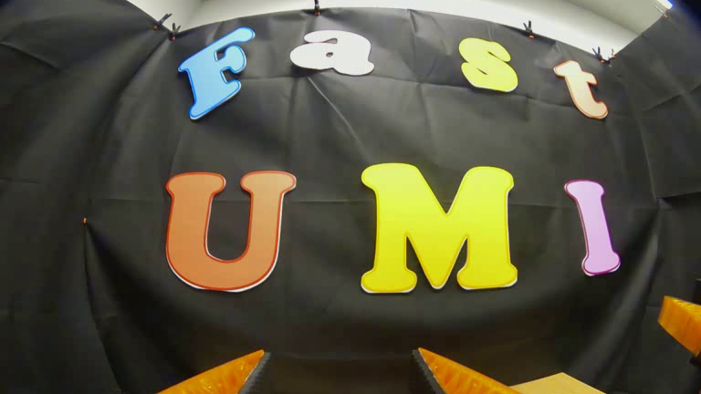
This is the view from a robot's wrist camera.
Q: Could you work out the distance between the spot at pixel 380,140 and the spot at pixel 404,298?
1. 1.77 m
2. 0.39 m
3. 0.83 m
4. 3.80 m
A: 2. 0.39 m
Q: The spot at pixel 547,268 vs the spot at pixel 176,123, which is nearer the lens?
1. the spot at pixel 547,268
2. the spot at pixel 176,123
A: 1. the spot at pixel 547,268
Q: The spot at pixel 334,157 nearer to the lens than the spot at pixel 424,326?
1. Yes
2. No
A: 2. No
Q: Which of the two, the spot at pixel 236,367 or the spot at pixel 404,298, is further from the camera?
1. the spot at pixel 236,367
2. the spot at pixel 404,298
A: 2. the spot at pixel 404,298
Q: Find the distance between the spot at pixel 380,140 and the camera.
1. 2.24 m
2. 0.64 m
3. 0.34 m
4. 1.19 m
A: 2. 0.64 m
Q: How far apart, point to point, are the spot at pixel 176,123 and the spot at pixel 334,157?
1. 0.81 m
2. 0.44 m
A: 2. 0.44 m
